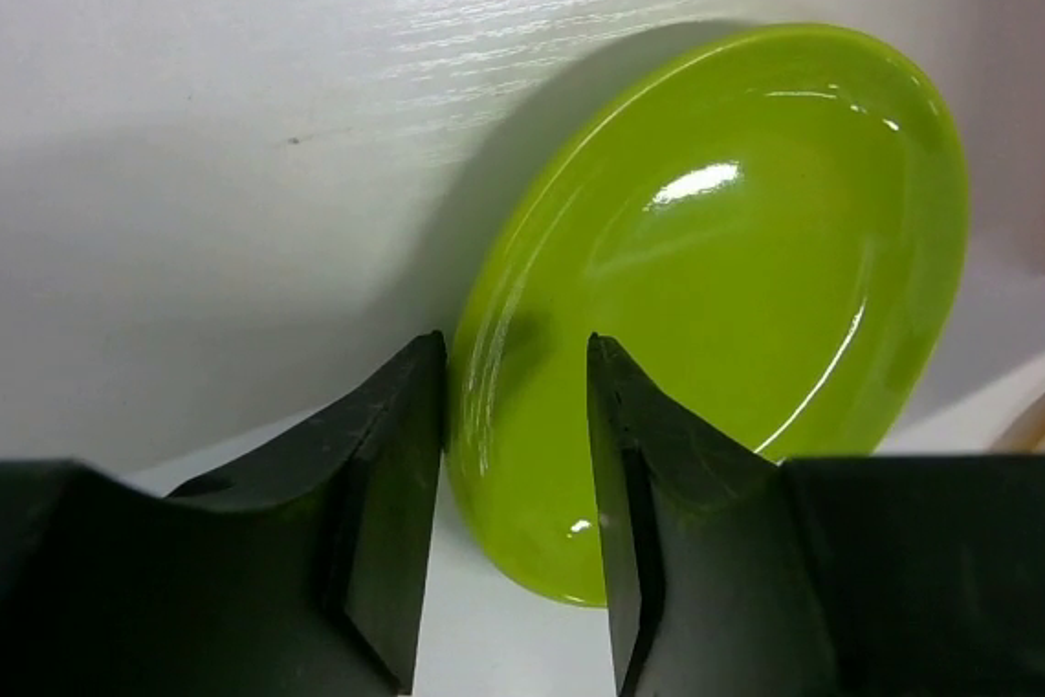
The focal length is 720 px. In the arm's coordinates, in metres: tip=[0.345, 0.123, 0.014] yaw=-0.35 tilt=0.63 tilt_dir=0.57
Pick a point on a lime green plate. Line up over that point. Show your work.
Lime green plate: at (752, 221)
Where the gripper would land: (511, 346)
Offset right in the image ≈ 0.062 m
Offset up in the image ≈ 0.019 m
Image right, in the arm's axes = (cos(yaw), sin(yaw)) = (cos(-0.35), sin(-0.35)) = (0.939, -0.343)
Image up, in the arm's axes = (-sin(yaw), cos(yaw)) = (0.343, 0.939)
Move = offset right * image right + offset up * image up = 0.062 * (0.939, -0.343) + 0.019 * (0.343, 0.939) = (0.065, -0.003) m
New position = tip + move = (0.345, 0.123) + (0.065, -0.003) = (0.410, 0.120) m
Length of the move = sqrt(0.065^2 + (-0.003)^2) = 0.065 m
Lined up already (within 0.02 m)? 0.065 >= 0.02, so no
